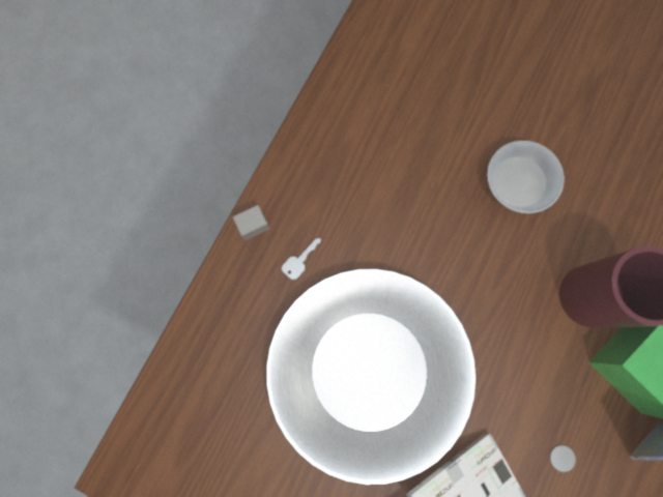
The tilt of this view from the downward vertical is 11°.
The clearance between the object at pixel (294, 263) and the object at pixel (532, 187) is 178 mm.
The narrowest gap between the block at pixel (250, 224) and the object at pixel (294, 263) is 37 mm.
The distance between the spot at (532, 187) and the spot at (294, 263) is 258 mm.
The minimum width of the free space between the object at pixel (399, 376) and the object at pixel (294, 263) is 28 mm.
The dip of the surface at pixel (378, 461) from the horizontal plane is 30°.
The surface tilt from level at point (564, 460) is 0°.
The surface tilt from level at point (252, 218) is 0°.
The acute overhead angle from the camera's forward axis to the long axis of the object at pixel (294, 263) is 45°.
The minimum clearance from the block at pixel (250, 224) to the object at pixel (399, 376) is 78 mm.
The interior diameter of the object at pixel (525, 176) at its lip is 73 mm.
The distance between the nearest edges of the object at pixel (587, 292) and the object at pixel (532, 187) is 65 mm.
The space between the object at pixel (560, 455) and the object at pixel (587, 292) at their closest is 115 mm.
